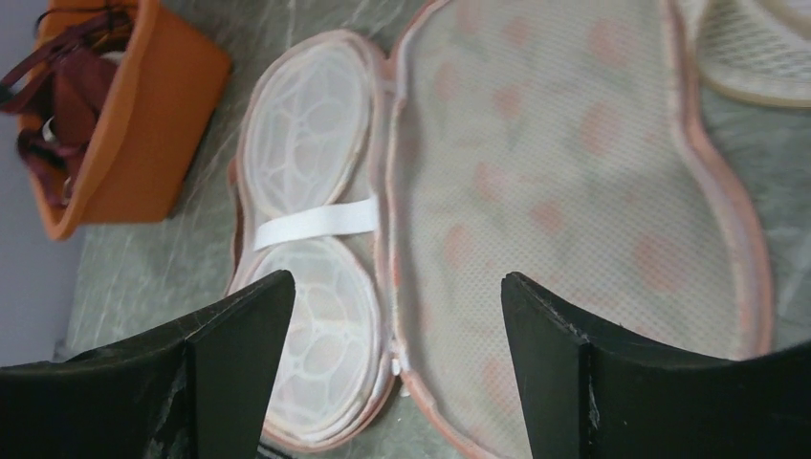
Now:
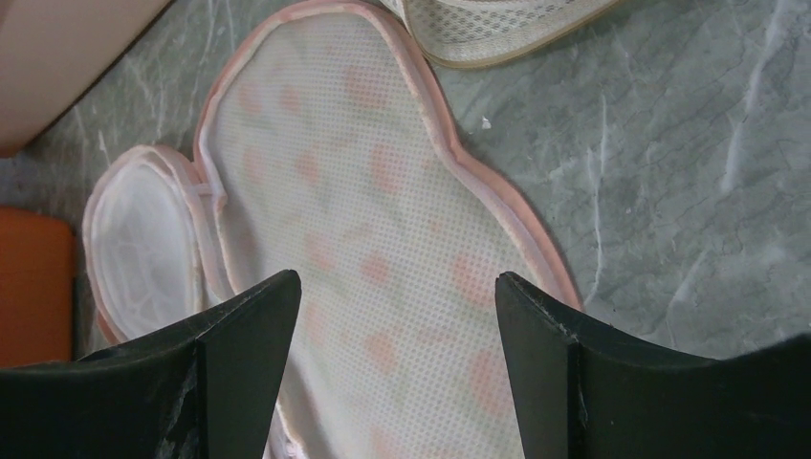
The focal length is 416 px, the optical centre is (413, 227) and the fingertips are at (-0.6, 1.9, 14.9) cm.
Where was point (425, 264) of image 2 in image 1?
[605, 231]
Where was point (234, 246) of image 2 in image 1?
[400, 148]
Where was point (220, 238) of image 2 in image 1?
[391, 136]
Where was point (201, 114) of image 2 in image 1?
[412, 16]
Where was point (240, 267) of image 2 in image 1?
[398, 170]
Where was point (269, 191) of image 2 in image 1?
[454, 111]
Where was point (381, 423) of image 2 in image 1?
[500, 356]
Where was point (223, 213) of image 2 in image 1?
[400, 115]
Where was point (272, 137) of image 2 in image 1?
[478, 61]
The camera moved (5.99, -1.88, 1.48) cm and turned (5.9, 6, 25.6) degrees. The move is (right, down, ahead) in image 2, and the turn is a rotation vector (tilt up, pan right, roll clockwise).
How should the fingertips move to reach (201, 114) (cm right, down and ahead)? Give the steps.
Same point in image 1: (412, 16)
Lens distortion: small
Corrected for the turn = (412, 16) rotated by (-5.9, -6, -25.6) degrees = (291, 93)
Shift in x = 291 − 201 = 90 px
Pixels from centre = 291 − 413 = -122 px
Depth = (focal length × move right − pixels from centre × move ahead) / shift = (416 × 5.99 − (-122) × 1.48) / 90 = (2491.84 − (-180.56)) / 90 = 2672.4 / 90 = 29.7 cm
Right of the camera ≈ -15.3 cm
Down from the camera ≈ -8.2 cm
Offset = (right, down, depth) − fingertips = (-15.3, -8.2, 29.7) − (-0.6, 1.9, 14.9) = (-14.7, -10.1, 14.8) cm
Would the fingertips close on that exact spot? no
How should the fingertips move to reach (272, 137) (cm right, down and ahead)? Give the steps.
Same point in image 1: (478, 61)
Lens distortion: small
Corrected for the turn = (478, 61) rotated by (-5.9, -6, -25.6) degrees = (368, 106)
Shift in x = 368 − 272 = 96 px
Pixels from centre = 368 − 413 = -45 px
Depth = (focal length × move right − pixels from centre × move ahead) / shift = (416 × 5.99 − (-45) × 1.48) / 96 = (2491.84 − (-66.6)) / 96 = 2558.44 / 96 = 26.7 cm
Right of the camera = (x − centre x) × depth / focal length = (272 − 413) × 26.7 / 416 = -9.0 cm
Down from the camera = (y − centre y) × depth / focal length = (137 − 227) × 26.7 / 416 = -5.8 cm
Offset = (right, down, depth) − fingertips = (-9.0, -5.8, 26.7) − (-0.6, 1.9, 14.9) = (-8.4, -7.7, 11.8) cm
Would the fingertips close on that exact spot? no
